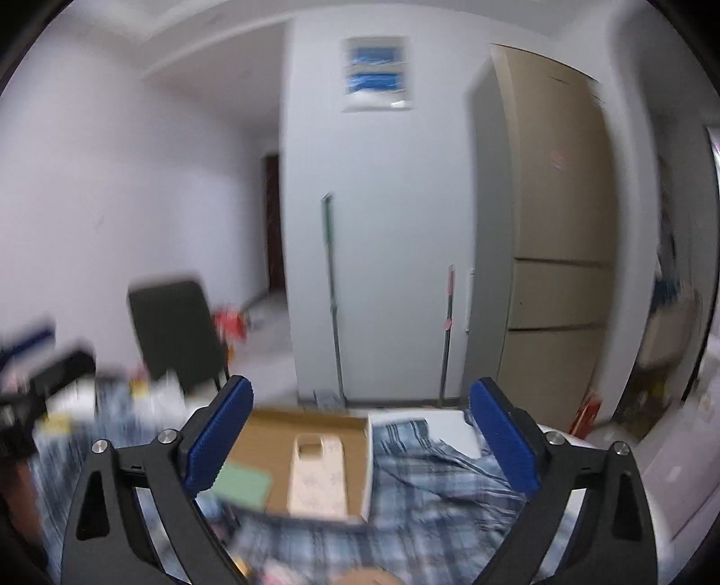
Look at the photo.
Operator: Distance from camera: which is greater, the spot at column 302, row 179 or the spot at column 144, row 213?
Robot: Between the spot at column 144, row 213 and the spot at column 302, row 179, the one that lies farther from the camera is the spot at column 144, row 213.
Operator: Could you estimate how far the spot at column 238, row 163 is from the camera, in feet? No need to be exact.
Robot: Measured from the camera, the spot at column 238, row 163 is 10 feet away.
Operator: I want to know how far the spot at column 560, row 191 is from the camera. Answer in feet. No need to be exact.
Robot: The spot at column 560, row 191 is at a depth of 2 feet.
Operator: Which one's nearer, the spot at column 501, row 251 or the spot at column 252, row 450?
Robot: Between the spot at column 501, row 251 and the spot at column 252, row 450, the one that comes first in depth is the spot at column 252, row 450.
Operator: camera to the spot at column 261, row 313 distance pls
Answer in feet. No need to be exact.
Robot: Seen from the camera, the spot at column 261, row 313 lies at a depth of 11 feet.
